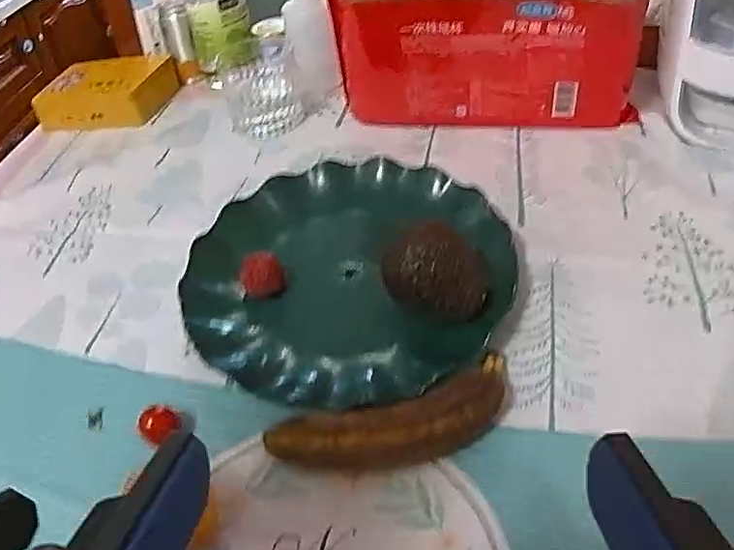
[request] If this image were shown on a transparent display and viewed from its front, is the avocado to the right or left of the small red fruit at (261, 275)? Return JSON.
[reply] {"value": "right"}
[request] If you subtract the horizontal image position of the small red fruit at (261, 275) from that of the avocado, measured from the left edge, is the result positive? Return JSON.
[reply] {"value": "yes"}
